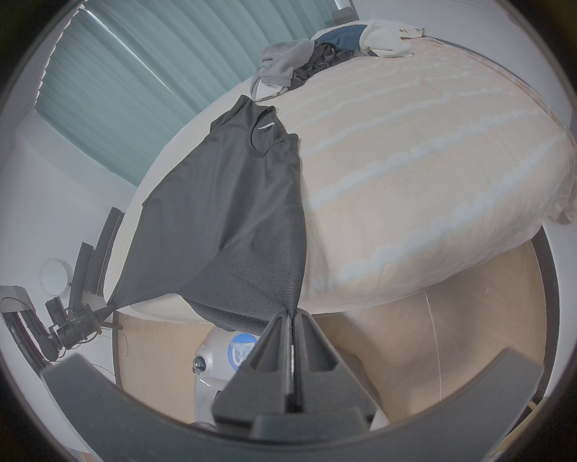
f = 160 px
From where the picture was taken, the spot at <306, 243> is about thirteen centimetres away.
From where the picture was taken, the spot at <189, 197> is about twenty-seven centimetres away.
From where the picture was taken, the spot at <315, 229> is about fourteen centimetres away.
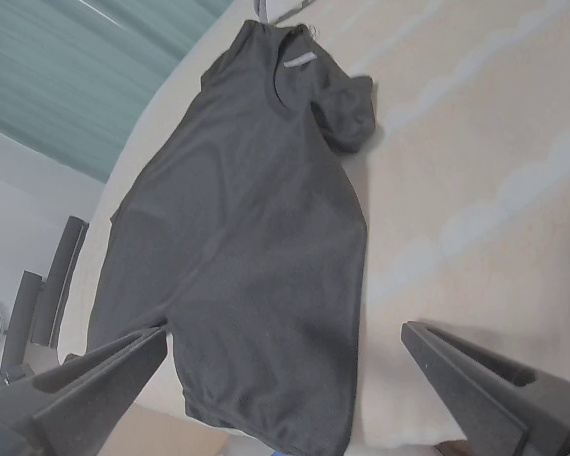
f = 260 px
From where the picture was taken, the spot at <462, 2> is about twelve centimetres away.
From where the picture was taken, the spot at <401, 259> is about eleven centimetres away.
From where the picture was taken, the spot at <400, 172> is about thirteen centimetres away.
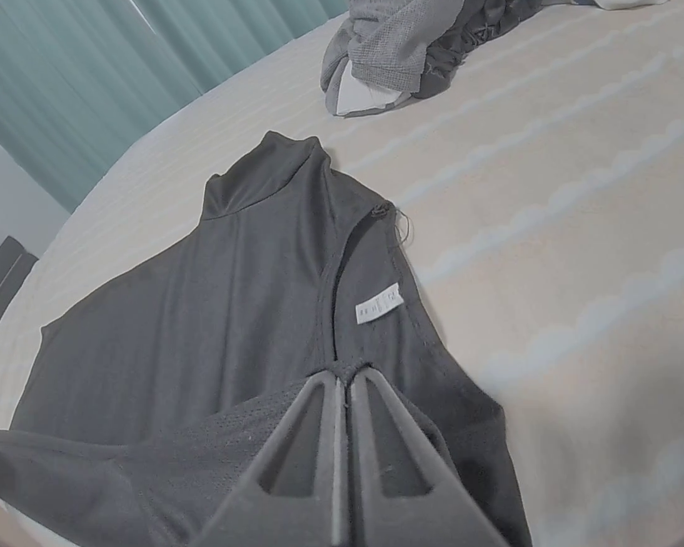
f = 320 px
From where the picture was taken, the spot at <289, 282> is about twenty-six centimetres away.
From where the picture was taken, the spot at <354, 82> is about thirty-five centimetres away.
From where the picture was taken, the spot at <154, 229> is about forty-seven centimetres away.
